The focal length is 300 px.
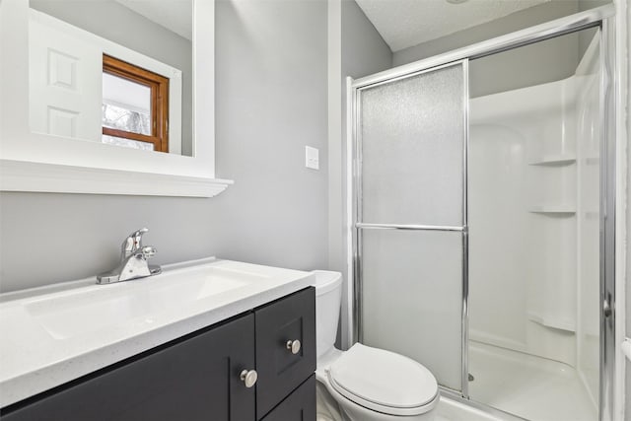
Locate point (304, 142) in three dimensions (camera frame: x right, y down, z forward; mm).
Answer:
(-59, -356, 1565)

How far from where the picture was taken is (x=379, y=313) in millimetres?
1784

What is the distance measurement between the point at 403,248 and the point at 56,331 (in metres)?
1.51

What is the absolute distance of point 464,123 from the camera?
4.85 ft

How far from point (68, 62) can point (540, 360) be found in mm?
2745

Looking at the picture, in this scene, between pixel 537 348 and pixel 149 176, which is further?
pixel 537 348

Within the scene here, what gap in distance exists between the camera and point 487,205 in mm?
2121

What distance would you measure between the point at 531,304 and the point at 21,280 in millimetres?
2523

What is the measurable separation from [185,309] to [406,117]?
1.52 m

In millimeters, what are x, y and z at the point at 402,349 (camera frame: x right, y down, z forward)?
(503, 801, 1726)

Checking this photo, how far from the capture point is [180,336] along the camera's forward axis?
491 mm

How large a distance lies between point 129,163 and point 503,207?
7.25 ft

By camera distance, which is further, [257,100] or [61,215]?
[257,100]

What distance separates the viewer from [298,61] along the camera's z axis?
1.53 meters

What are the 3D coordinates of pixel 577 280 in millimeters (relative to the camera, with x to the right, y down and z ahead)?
(1592, 426, 1820)

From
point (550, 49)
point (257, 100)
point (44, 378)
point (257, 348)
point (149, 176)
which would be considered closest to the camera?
point (44, 378)

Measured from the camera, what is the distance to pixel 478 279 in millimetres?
2133

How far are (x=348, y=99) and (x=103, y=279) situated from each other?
1538 millimetres

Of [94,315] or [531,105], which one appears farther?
[531,105]

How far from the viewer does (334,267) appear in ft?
5.83

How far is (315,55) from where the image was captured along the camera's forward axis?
5.45 ft

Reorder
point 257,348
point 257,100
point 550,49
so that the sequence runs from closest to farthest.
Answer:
point 257,348 < point 257,100 < point 550,49

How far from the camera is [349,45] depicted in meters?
1.82
